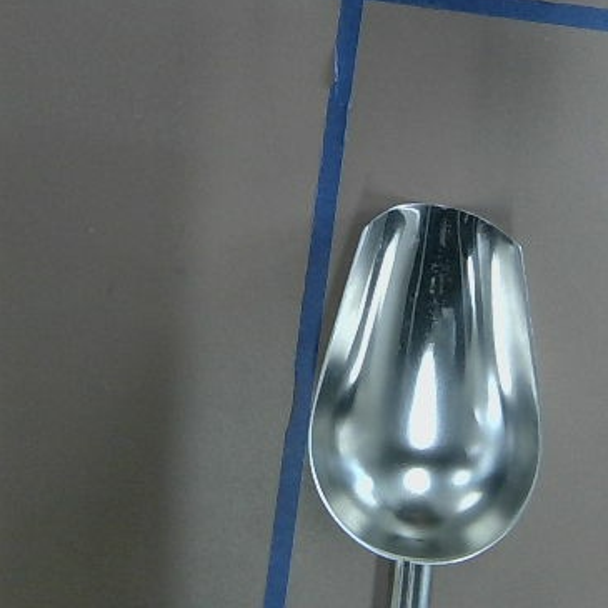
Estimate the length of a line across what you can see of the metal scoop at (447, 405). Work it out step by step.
Real size ≈ 9.9 cm
Edge pixels: (313, 405), (537, 405)
Size in the image = 537 - 313 = 224 px
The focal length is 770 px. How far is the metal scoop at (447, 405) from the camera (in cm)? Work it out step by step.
Depth = focal length · real size / size in the image = 770 · 9.9 / 224 = 34.0 cm
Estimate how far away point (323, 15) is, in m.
0.35
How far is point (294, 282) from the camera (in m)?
0.35
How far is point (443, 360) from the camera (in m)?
0.34
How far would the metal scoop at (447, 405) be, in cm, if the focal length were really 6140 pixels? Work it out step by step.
Depth = focal length · real size / size in the image = 6140 · 9.9 / 224 = 271.4 cm
